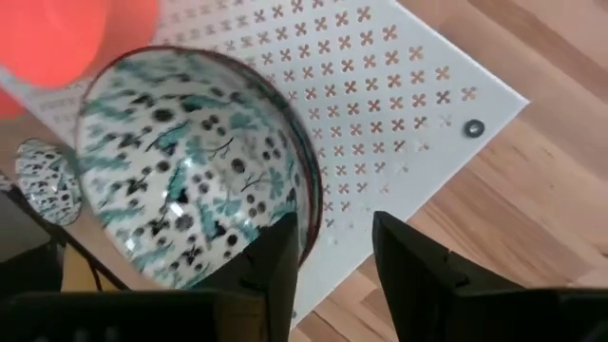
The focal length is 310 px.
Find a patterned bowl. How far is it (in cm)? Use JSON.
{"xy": [47, 181], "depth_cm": 44.5}
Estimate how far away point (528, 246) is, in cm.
28.4
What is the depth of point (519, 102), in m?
0.14
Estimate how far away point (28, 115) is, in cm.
46.8
